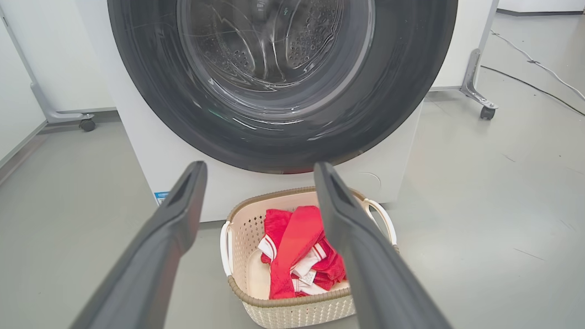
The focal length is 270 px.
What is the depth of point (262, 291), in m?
0.506
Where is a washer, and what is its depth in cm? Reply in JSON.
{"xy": [269, 32], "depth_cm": 47.5}
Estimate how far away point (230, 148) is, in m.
0.497
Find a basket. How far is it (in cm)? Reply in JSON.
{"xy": [301, 311], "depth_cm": 38.1}
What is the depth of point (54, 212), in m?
0.737
